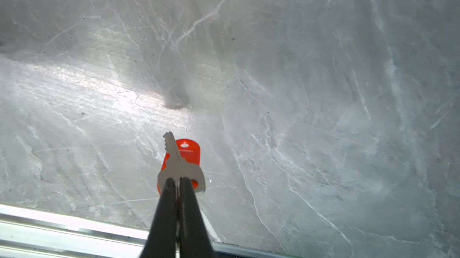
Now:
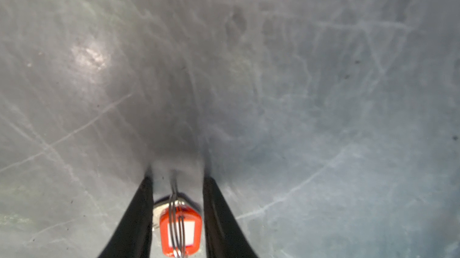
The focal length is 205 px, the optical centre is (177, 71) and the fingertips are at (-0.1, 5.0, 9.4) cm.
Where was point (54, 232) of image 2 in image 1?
[60, 43]
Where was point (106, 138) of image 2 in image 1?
out of view
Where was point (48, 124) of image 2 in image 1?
out of view
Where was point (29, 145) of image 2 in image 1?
out of view
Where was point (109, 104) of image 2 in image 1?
out of view
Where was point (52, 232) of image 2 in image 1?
[59, 43]
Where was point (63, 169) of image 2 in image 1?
out of view
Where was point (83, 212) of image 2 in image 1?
[83, 14]
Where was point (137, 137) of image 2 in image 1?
out of view
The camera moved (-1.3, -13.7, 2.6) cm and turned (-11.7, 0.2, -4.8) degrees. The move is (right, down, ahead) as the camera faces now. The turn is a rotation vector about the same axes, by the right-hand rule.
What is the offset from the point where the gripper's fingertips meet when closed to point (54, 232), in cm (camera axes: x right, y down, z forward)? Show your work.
Match in image 1: (60, 43)
Lens distortion: small
Without the rotation = (60, 43) rotated by (11.7, -0.2, 4.8) degrees = (57, -12)
Parallax in y = -12 − 232 = -244 px
Pixels from centre = -12 − 71 = -83 px
Depth = (focal length × move down − pixels from centre × move ahead) ÷ parallax = (205 × (-13.7) − (-83) × 2.6) ÷ (-244) = (-2808.5 − (-215.8)) ÷ (-244) = -2592.7 ÷ (-244) = 10.6 cm
Right of the camera ≈ -6.4 cm
Down from the camera ≈ 7.9 cm
From the fingertips = (right, down, depth) − fingertips = (-6.4, 7.9, 10.6) − (-0.1, 5.0, 9.4) = (-6.3, 2.9, 1.2) cm
Would closing now pinch that exact spot? no
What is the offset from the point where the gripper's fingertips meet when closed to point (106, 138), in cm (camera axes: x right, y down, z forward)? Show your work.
Match in image 1: out of view, so can't triangulate
Depth ≈ 8.2 cm
Right of the camera ≈ -2.8 cm
Down from the camera ≈ 2.5 cm
From the fingertips = (right, down, depth) − fingertips = (-2.8, 2.5, 8.2) − (-0.1, 5.0, 9.4) = (-2.7, -2.5, -1.2) cm
Would closing now pinch that exact spot? no
